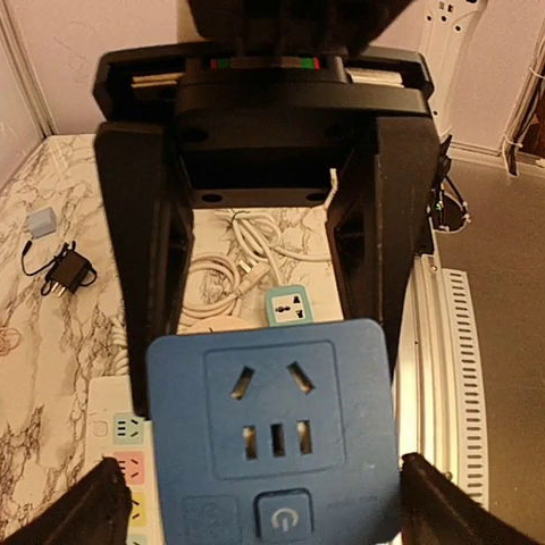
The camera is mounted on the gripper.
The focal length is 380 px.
(1) If the arm was aimed at the blue cube plug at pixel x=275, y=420 but stopped at the white power strip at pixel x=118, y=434, on which side of its target did it miss, left or right?
Solution: left
(2) If a photographer sorted just the blue cube plug and the white power strip into near and far layers, would the blue cube plug go in the foreground or the background?
Solution: the foreground
(3) If the white power strip were pushed toward the right edge of the photo, would it get horizontally farther from the blue cube plug?
Solution: no
